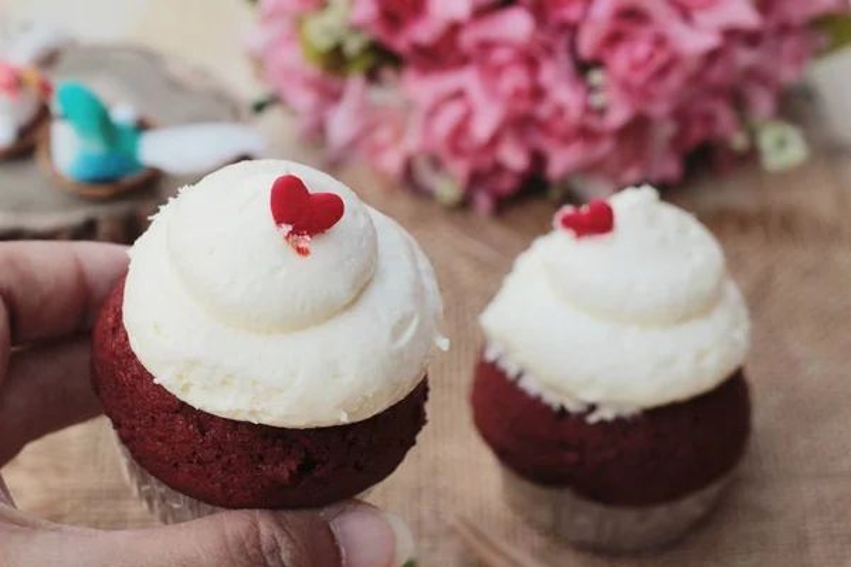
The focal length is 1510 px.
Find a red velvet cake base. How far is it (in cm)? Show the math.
Pixel: (237, 442)
Endpoints: (101, 400), (387, 474)
Size in the image = √((387 - 101)² + (474 - 400)²) = 295 px
Physical size ≈ 5.7 cm
Distance = focal length · physical size / size in the image = 1510 · 5.7 / 295 = 29.2 cm
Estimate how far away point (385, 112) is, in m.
0.502
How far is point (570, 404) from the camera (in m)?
0.362
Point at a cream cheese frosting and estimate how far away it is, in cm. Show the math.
Pixel: (280, 305)
Endpoints: (129, 271), (447, 342)
Size in the image = √((447 - 129)² + (342 - 271)²) = 326 px
Physical size ≈ 6.0 cm
Distance = focal length · physical size / size in the image = 1510 · 6.0 / 326 = 27.8 cm
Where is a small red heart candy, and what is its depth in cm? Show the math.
Pixel: (304, 207)
Endpoints: (273, 194), (338, 221)
Size in the image = √((338 - 273)² + (221 - 194)²) = 70 px
Physical size ≈ 1.3 cm
Distance = focal length · physical size / size in the image = 1510 · 1.3 / 70 = 28.0 cm
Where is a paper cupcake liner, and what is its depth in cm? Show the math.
Pixel: (168, 495)
Endpoints: (128, 484), (363, 498)
Size in the image = √((363 - 128)² + (498 - 484)²) = 235 px
Physical size ≈ 4.9 cm
Distance = focal length · physical size / size in the image = 1510 · 4.9 / 235 = 31.5 cm
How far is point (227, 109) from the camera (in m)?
0.502
